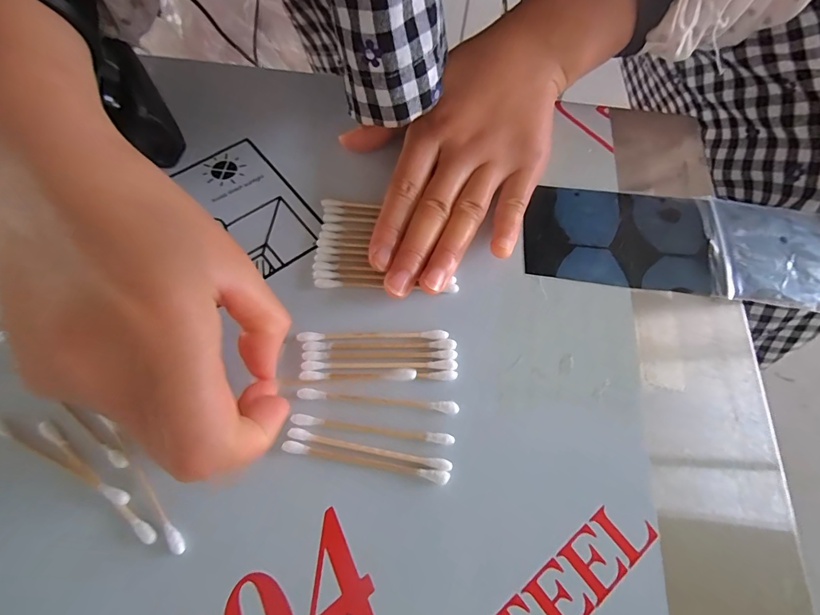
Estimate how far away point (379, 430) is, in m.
0.17
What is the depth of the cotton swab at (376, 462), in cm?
17.2
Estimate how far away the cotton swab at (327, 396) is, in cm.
18.0
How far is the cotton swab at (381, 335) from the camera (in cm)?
19.3
